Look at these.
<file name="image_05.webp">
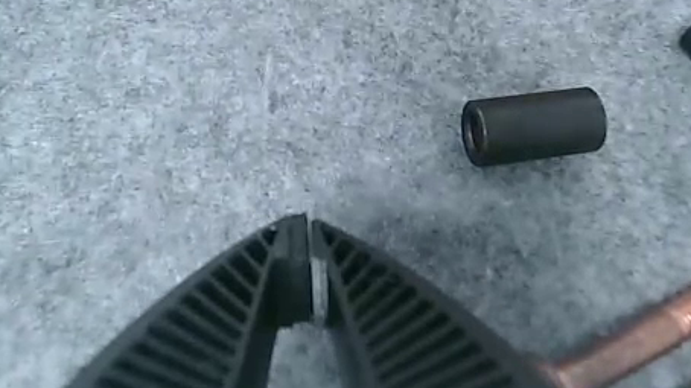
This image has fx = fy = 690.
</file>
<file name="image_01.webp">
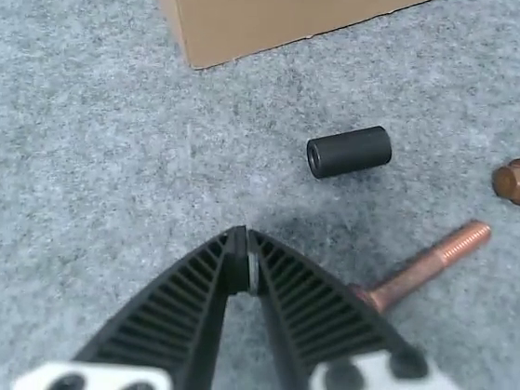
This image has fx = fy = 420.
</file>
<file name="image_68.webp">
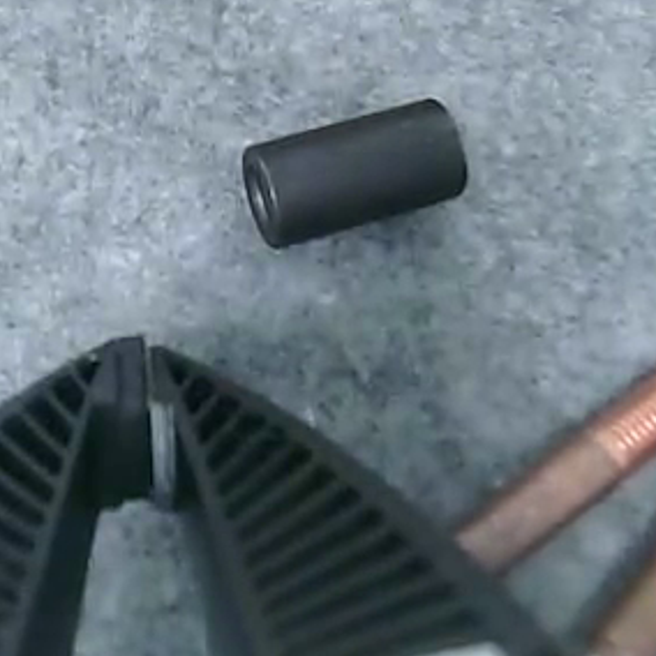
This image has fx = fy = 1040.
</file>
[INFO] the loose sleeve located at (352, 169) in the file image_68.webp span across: 17 millimeters
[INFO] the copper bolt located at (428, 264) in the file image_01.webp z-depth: 167 millimeters
